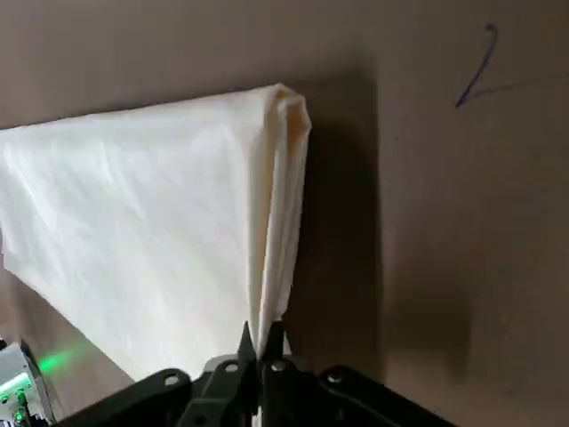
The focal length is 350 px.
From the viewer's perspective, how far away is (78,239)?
12.24 inches

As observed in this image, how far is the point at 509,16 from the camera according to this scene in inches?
3.10

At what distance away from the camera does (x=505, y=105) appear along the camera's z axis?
84 mm

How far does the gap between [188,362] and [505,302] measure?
0.20m

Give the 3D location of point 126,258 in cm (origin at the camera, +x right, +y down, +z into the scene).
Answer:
(-11.5, 3.2, 24.9)

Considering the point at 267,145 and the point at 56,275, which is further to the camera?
the point at 56,275

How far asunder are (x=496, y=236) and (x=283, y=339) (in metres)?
0.08

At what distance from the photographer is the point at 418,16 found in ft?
0.30

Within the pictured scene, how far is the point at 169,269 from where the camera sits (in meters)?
0.21

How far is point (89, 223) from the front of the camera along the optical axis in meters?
0.28

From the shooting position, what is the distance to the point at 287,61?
122mm

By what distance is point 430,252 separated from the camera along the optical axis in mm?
108

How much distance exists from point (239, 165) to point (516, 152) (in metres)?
0.09

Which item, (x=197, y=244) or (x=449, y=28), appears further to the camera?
(x=197, y=244)

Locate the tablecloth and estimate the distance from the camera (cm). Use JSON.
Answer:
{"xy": [161, 231], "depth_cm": 20.0}

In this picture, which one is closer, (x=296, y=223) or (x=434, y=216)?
(x=434, y=216)

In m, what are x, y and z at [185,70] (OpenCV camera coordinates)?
(-0.047, -0.068, 0.162)

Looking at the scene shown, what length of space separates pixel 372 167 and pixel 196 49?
9.7 cm
